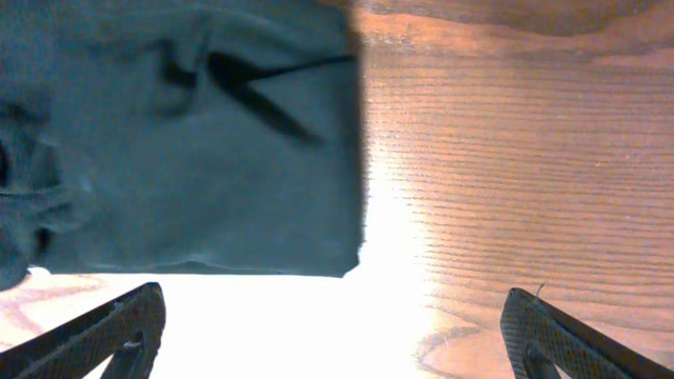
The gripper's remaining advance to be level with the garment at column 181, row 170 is 13.5 centimetres.
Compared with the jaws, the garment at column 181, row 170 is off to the left.
